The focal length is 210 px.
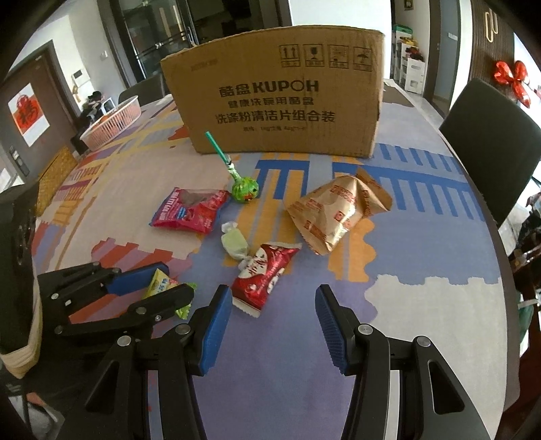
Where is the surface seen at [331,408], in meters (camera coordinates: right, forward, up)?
(0.038, 0.096, -0.113)

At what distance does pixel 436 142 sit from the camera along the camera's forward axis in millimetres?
228

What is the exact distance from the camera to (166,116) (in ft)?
1.405

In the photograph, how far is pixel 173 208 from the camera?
0.192 metres

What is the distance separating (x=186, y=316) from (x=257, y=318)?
0.189ft

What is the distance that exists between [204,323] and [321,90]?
0.669 ft

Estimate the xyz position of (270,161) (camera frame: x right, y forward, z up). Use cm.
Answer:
(-0.3, 23.5, 8.4)

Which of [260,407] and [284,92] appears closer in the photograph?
[260,407]

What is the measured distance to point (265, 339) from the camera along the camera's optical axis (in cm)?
13.0

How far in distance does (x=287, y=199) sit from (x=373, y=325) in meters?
0.134

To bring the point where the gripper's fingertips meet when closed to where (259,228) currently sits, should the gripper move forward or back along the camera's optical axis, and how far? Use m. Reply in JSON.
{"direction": "forward", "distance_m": 0.054}

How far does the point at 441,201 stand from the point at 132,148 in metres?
0.554

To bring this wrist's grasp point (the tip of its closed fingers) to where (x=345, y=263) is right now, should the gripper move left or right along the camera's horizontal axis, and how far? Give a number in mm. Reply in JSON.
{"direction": "right", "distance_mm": 54}

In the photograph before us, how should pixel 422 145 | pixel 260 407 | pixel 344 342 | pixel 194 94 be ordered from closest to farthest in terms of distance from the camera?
1. pixel 344 342
2. pixel 260 407
3. pixel 194 94
4. pixel 422 145

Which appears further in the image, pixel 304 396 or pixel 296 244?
pixel 296 244

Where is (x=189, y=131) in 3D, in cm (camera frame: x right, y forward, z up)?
(-10.8, 23.2, 13.2)

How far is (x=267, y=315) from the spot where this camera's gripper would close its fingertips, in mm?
25

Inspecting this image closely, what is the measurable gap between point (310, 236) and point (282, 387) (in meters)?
0.108

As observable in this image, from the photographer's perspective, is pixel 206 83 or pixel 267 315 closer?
pixel 267 315

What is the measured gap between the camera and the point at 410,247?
150 mm

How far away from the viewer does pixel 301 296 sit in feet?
0.474

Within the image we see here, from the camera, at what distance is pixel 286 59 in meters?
0.137

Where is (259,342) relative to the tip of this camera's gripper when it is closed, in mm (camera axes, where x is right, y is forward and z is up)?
(-11, 0, -38)

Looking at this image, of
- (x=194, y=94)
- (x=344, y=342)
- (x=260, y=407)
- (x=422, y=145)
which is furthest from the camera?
(x=422, y=145)

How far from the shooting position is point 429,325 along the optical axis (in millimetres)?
112

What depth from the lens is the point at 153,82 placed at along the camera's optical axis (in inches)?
24.29

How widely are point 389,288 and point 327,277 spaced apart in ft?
0.163
